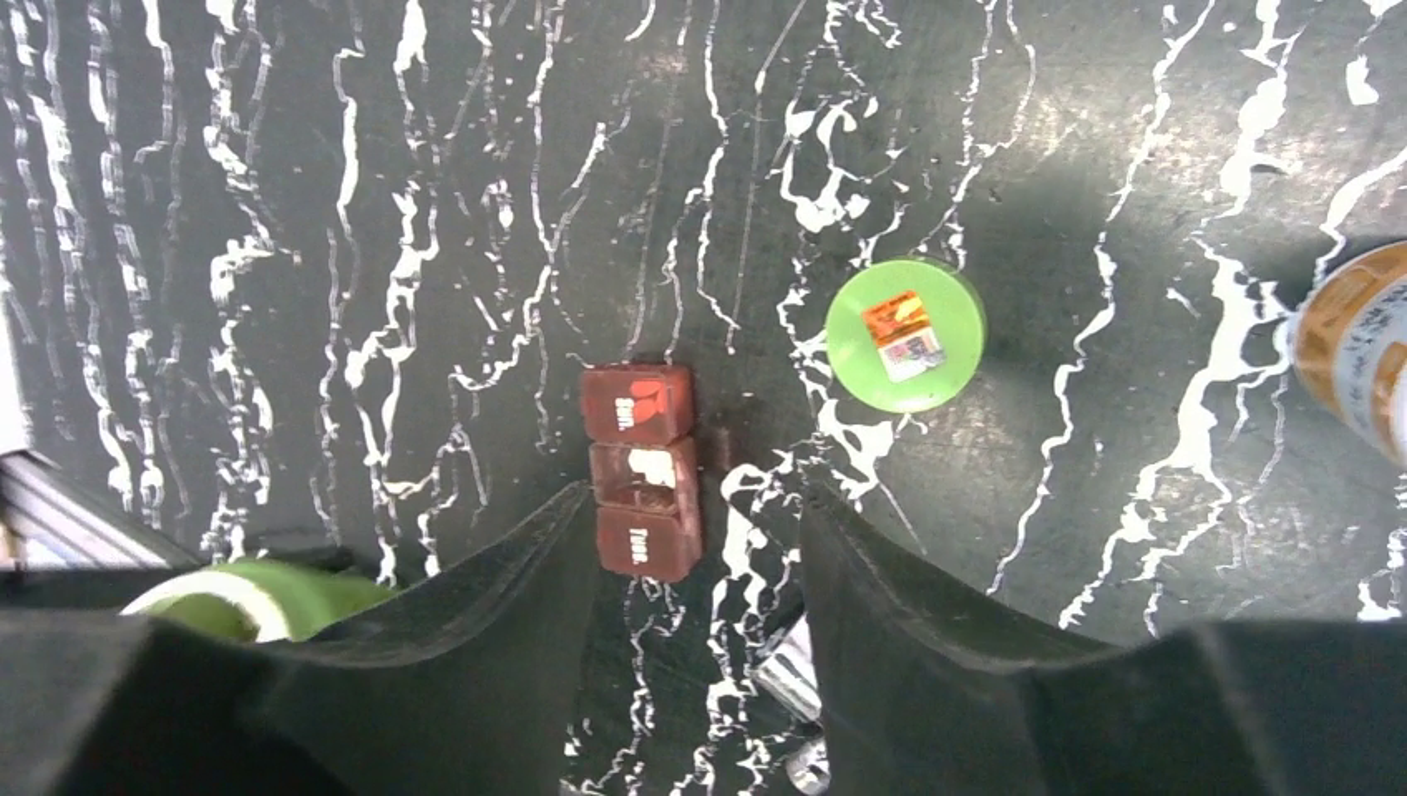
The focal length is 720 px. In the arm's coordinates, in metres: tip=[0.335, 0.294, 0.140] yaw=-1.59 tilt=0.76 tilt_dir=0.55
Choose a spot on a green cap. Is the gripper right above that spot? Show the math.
Green cap: at (911, 385)
Spot straight below the gripper: (839, 391)
Offset right in the picture ≈ 0.023 m
Offset up in the picture ≈ 0.004 m
Picture right, in the arm's axes = (cos(yaw), sin(yaw)) = (cos(-1.59), sin(-1.59)) = (-0.019, -1.000)
Picture up, in the arm's axes = (-sin(yaw), cos(yaw)) = (1.000, -0.019)
Move = offset right × picture right + offset up × picture up = 0.023 × (-0.019, -1.000) + 0.004 × (1.000, -0.019) = (0.004, -0.023) m
Target = tip + move = (0.335, 0.294) + (0.004, -0.023) = (0.339, 0.271) m
Length of the move = √(0.004² + (-0.023)²) = 0.023 m
Lined up (within 0.02 m)? 0.023 ≥ 0.02, so no
